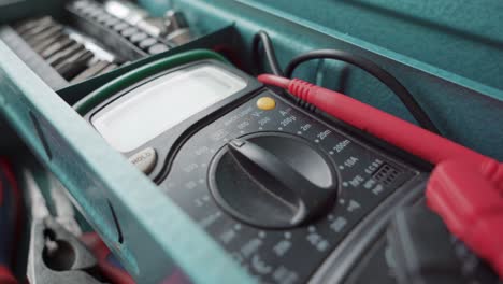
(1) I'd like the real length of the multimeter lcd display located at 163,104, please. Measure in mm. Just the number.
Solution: 61
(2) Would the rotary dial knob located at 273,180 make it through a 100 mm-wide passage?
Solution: Yep
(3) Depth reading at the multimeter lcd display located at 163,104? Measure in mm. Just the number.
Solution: 229
